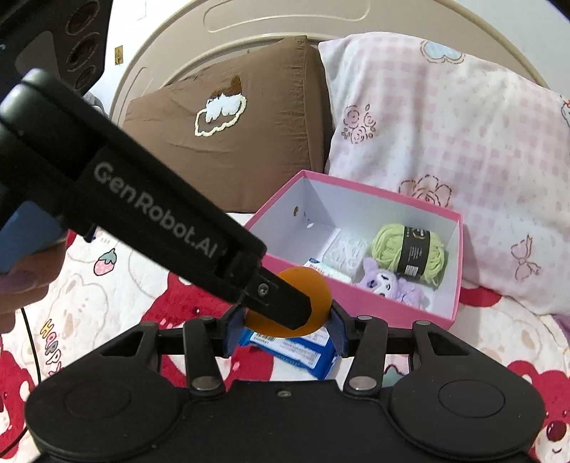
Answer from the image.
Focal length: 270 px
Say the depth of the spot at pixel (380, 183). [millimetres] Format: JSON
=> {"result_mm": 427}
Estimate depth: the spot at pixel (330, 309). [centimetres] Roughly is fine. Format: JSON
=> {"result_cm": 13}
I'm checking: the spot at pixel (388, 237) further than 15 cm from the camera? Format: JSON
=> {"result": true}
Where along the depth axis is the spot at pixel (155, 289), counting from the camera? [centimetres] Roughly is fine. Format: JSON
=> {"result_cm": 42}
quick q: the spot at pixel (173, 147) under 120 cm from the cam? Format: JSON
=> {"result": true}
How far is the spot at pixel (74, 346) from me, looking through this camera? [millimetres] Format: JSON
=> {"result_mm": 319}
